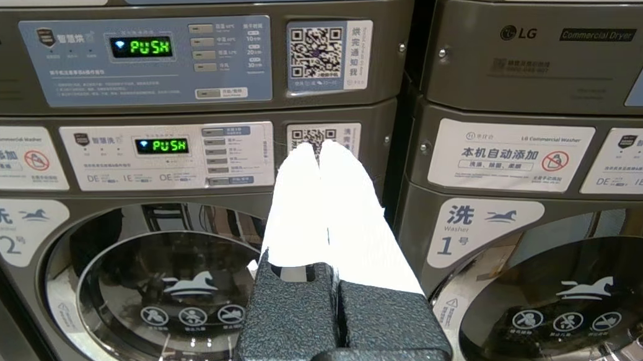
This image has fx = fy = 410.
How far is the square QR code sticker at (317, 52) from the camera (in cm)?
49.4
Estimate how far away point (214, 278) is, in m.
0.723
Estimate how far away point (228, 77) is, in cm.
48.9
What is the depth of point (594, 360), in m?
0.815
